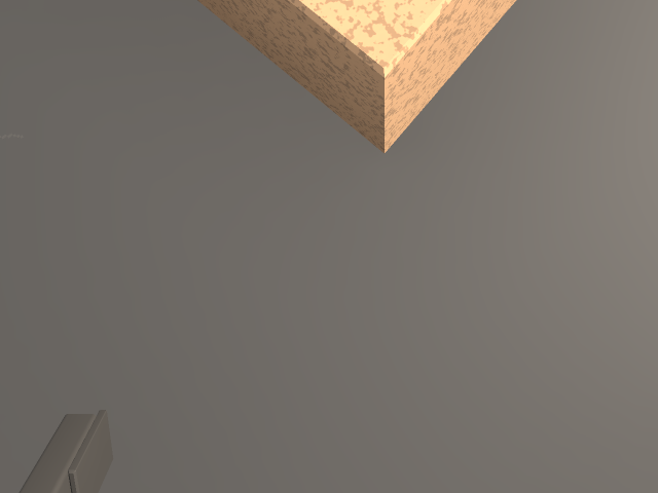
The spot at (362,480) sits 14 cm from the camera.
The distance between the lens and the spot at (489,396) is 14 cm.
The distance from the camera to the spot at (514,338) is 14 cm.
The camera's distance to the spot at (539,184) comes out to 14 cm.
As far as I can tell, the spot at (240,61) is 15 cm from the camera.
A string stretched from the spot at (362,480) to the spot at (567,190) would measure 7 cm.
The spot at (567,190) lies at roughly 14 cm from the camera.
